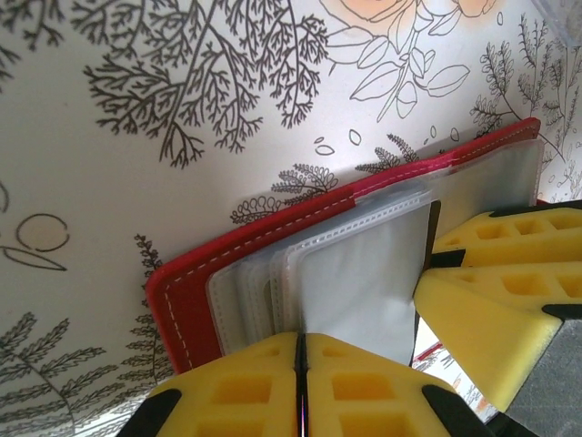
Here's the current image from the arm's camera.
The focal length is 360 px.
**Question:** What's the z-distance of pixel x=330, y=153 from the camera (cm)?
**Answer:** 9 cm

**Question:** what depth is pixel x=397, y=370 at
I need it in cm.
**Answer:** 7 cm

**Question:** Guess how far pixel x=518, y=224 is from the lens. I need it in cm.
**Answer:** 13 cm

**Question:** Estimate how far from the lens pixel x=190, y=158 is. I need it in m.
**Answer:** 0.07 m

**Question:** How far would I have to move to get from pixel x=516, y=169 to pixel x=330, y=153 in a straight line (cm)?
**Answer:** 10 cm

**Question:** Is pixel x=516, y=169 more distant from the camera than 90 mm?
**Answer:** yep

